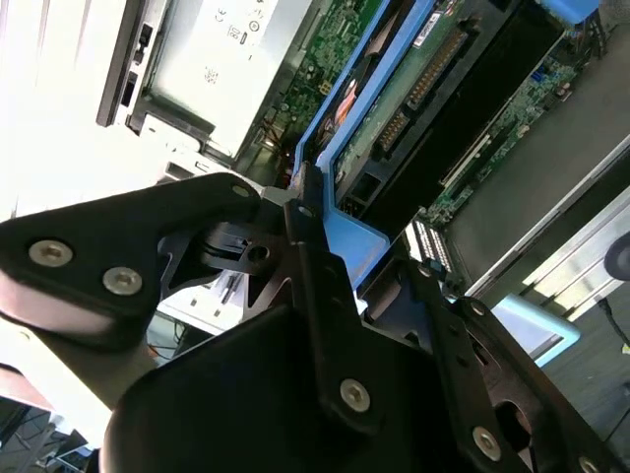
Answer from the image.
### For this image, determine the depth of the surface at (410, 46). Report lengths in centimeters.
Somewhere near 13.5 centimeters.

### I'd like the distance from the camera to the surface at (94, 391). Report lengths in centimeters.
6.1 centimeters from the camera.

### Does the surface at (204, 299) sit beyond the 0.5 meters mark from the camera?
yes

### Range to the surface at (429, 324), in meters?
I'd estimate 0.096 meters.

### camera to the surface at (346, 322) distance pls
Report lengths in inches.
Maybe 3.1 inches.

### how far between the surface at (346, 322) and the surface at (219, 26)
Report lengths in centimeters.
Best guess: 24.8 centimeters.

